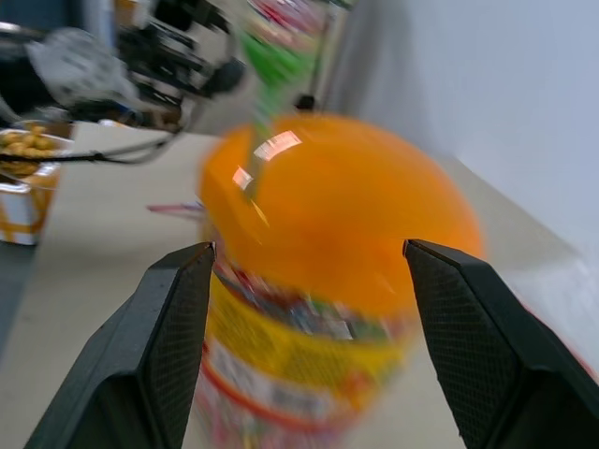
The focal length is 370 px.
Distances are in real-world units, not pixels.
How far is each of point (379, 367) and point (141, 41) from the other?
0.921 feet

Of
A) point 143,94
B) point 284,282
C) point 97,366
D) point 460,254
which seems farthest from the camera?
point 143,94

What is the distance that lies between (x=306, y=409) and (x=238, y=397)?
3.4 centimetres

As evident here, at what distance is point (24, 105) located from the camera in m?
0.315

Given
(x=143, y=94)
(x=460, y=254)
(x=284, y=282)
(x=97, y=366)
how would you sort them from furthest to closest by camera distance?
(x=143, y=94) → (x=284, y=282) → (x=460, y=254) → (x=97, y=366)

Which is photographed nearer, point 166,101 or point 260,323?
point 260,323

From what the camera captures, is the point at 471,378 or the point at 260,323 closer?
the point at 471,378

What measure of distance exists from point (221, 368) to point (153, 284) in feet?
0.389

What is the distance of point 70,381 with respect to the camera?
0.057 metres

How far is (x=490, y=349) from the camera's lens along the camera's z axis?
63 mm

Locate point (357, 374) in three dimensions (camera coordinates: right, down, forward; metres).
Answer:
(0.027, 0.065, 0.157)

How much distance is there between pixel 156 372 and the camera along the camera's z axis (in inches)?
2.39

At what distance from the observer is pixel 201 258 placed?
89 millimetres

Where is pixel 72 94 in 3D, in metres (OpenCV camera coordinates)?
(-0.193, -0.113, 0.318)

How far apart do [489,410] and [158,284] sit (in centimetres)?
6.5

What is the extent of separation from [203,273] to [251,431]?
5.59 inches

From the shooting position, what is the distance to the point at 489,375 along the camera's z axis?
0.207 feet

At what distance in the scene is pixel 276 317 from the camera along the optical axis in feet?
0.468

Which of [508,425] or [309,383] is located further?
[309,383]

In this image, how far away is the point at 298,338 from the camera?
0.476 ft

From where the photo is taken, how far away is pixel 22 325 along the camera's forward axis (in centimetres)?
27.2

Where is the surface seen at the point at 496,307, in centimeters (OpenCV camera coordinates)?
(3.6, 1.5, 6.5)

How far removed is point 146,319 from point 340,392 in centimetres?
12.5
